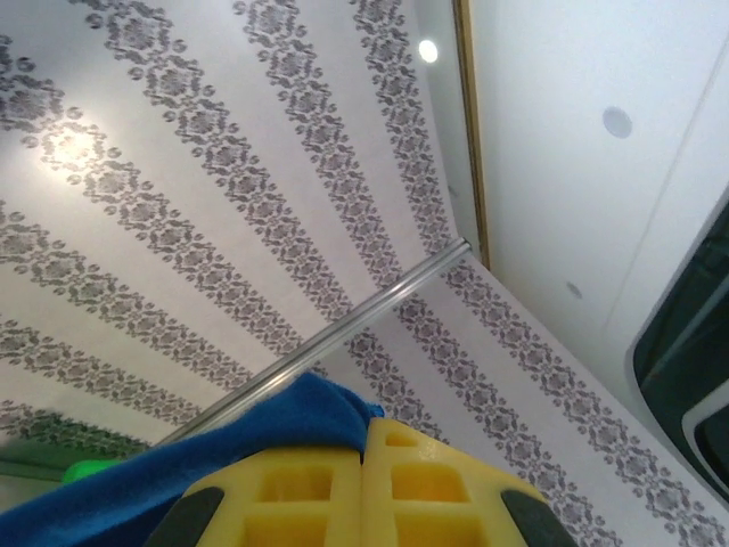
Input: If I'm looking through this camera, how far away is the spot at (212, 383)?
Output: 94.3 centimeters
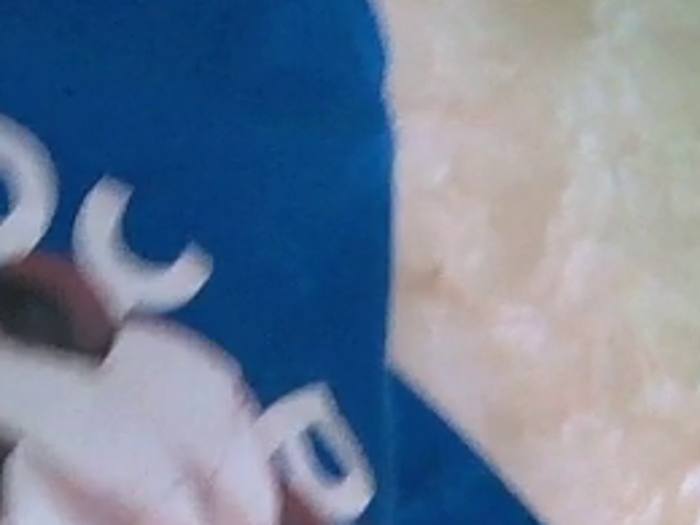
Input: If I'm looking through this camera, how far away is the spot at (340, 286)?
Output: 23.8 centimeters
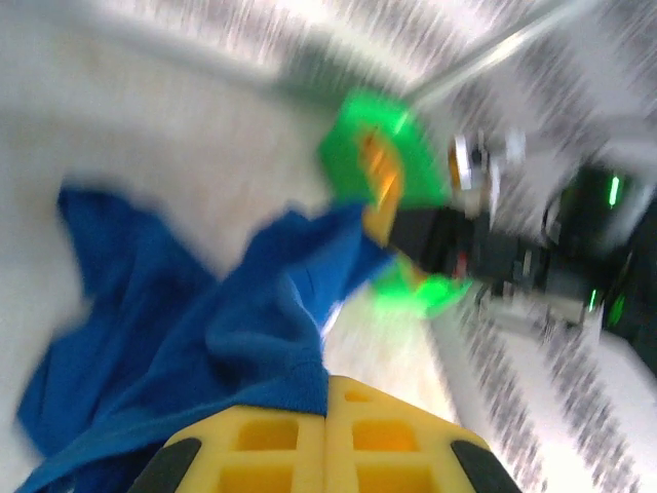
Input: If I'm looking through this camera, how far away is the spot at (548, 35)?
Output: 69.2 centimeters
